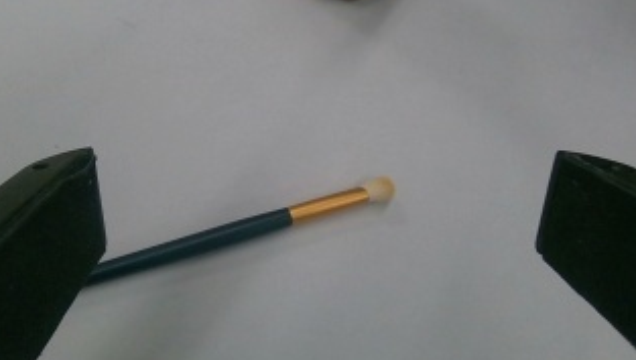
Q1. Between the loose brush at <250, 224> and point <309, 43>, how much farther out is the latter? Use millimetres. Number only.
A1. 59

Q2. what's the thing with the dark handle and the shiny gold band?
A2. it's a small makeup-style brush with pale bristles.

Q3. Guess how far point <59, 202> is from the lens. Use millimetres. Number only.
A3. 68

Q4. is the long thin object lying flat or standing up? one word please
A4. flat

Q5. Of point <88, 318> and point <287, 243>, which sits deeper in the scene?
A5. point <287, 243>

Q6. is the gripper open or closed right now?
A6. it's open

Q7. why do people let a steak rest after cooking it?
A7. resting helps the meat hold onto its juices when you cut it.

